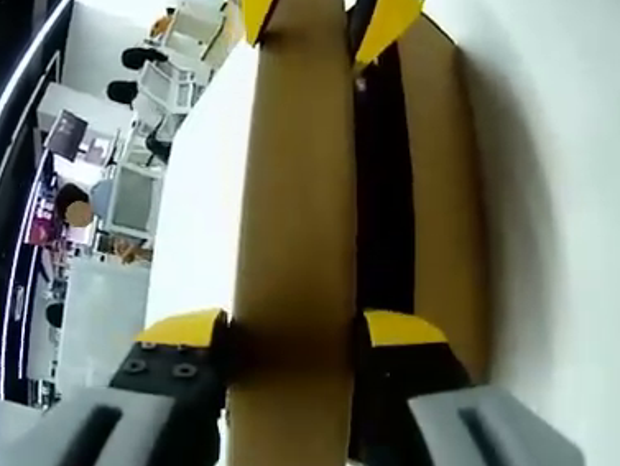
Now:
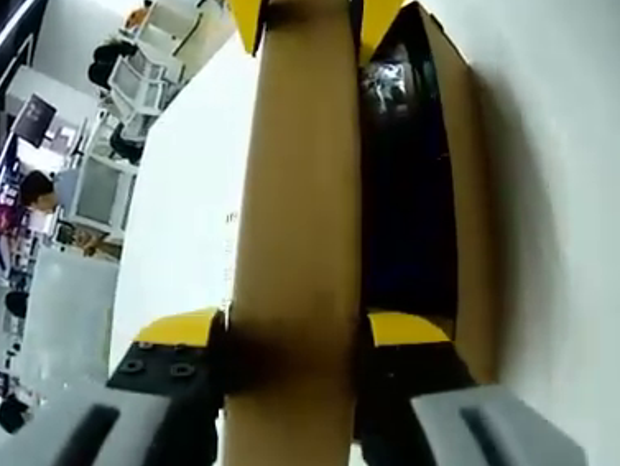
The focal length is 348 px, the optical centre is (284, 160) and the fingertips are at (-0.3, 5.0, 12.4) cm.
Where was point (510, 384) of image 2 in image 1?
[505, 385]
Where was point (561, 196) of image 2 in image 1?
[560, 190]
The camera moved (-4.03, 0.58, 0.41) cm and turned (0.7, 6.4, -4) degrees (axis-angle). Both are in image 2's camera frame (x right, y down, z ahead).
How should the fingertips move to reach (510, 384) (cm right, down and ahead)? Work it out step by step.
Same point in image 1: (505, 385)
Lens distortion: too large to triangulate
Depth by eye ≈ 15.7 cm
Right of the camera ≈ 15.0 cm
Down from the camera ≈ 14.8 cm
Offset = (right, down, depth) - fingertips = (15.0, 14.8, 15.7) - (-0.3, 5.0, 12.4) = (15.3, 9.8, 3.3) cm
Is that point where the fingertips would close? no
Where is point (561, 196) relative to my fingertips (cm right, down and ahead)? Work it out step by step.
Same point in image 1: (560, 190)
Lens distortion: too large to triangulate
Depth by eye ≈ 18.2 cm
Right of the camera ≈ 19.1 cm
Down from the camera ≈ 2.5 cm
Offset = (right, down, depth) - fingertips = (19.1, 2.5, 18.2) - (-0.3, 5.0, 12.4) = (19.4, -2.5, 5.8) cm
Is that point where the fingertips would close? no
